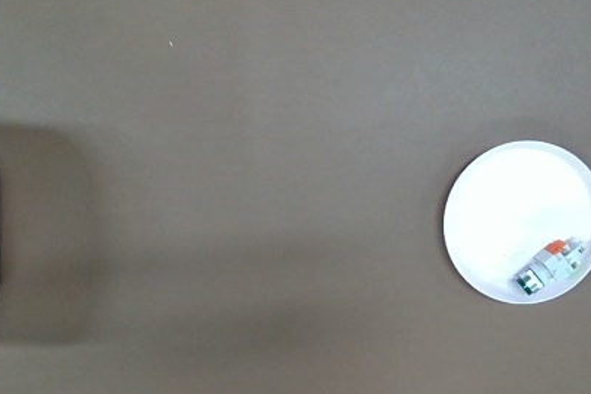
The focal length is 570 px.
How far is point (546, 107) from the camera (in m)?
0.637
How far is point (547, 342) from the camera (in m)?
0.665
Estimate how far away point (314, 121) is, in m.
0.639
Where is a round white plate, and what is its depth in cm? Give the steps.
Pixel: (524, 196)
Edge pixels: (525, 142), (525, 302)
Apparent size = 302 - 142 = 160 px
True size ≈ 18.2 cm
Distance from the camera = focal length * true size / apparent size = 570 * 18.2 / 160 = 64.8 cm
